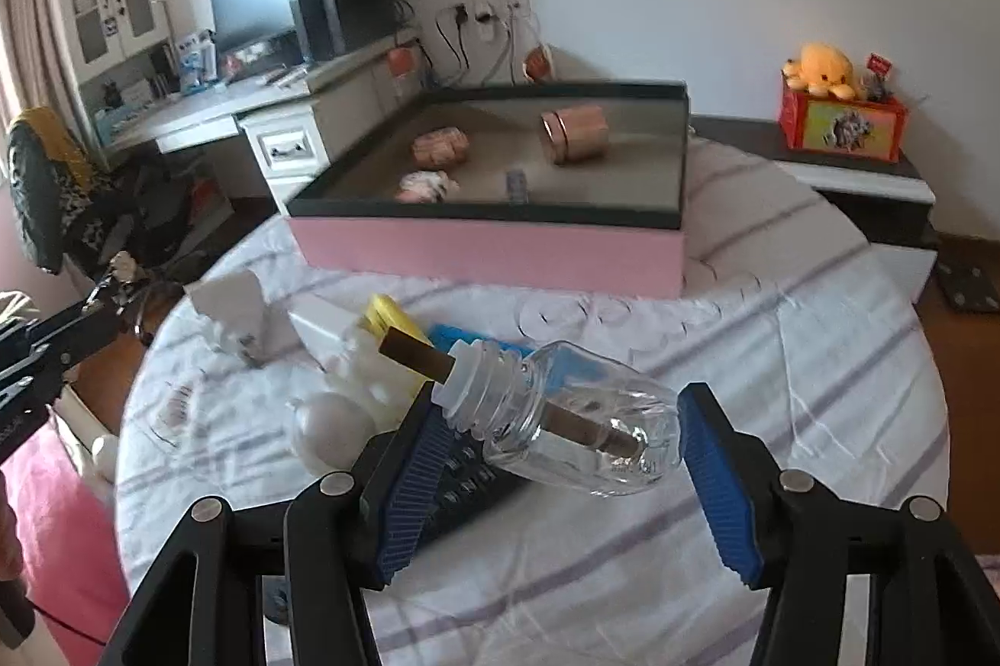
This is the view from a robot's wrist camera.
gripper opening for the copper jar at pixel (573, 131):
56mm
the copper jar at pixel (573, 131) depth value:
372mm
